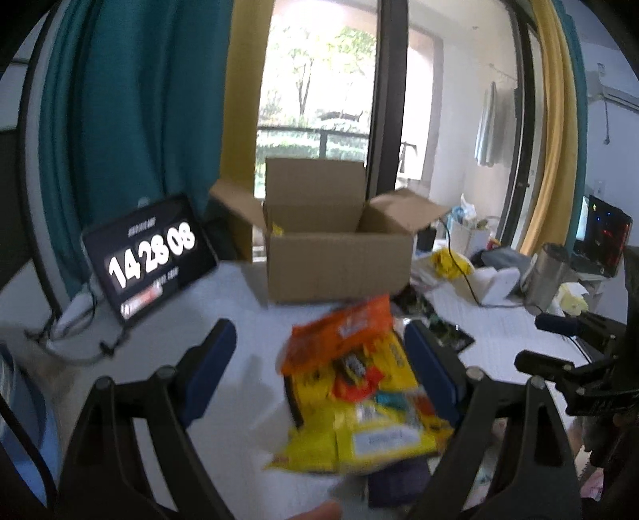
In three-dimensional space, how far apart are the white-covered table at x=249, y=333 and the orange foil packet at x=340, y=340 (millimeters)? Around 152 millimeters.
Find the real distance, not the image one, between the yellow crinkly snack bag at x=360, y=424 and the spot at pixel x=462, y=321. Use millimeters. I get 350 millimeters.
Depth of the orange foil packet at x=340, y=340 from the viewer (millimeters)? Depth: 278 millimeters.
